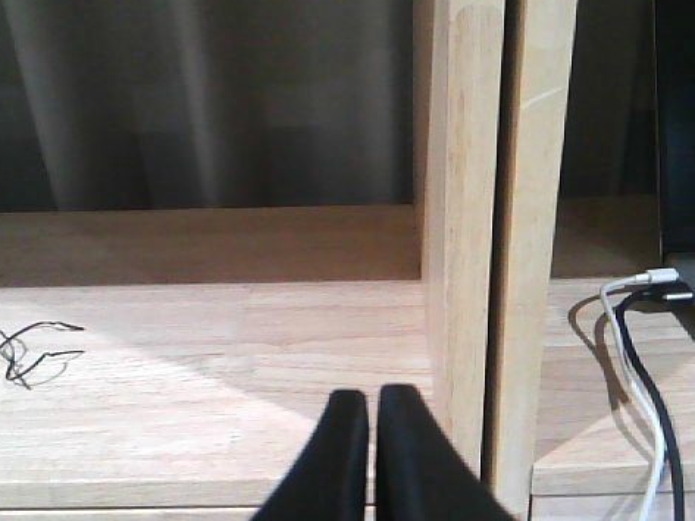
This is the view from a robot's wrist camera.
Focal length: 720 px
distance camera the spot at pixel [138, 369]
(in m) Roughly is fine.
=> 0.40 m
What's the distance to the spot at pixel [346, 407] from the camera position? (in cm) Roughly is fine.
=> 11 cm
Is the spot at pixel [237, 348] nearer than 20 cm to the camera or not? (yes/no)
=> no
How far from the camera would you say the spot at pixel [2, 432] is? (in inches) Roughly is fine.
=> 14 in
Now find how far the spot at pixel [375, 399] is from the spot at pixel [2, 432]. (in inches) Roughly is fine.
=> 12 in
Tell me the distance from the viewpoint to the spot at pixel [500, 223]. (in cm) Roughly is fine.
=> 27 cm
